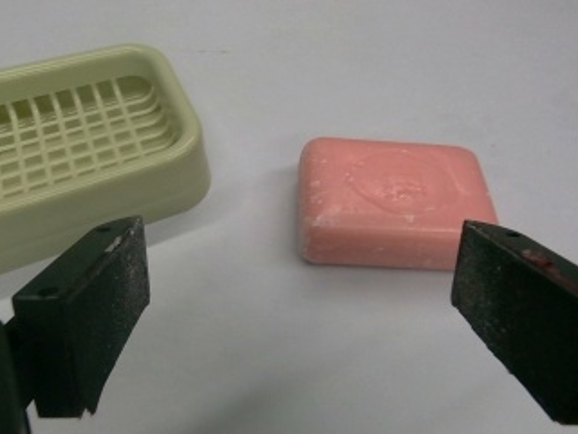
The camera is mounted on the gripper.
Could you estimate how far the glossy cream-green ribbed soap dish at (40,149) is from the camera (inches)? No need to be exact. I'd say 7 inches.
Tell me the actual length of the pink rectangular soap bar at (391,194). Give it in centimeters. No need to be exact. Around 8 centimeters long.
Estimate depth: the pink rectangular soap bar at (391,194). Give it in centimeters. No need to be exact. The camera is 15 centimeters from the pink rectangular soap bar at (391,194).
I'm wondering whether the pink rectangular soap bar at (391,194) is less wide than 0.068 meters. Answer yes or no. yes
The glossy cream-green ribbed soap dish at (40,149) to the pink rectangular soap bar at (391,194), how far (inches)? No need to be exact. Around 6 inches.
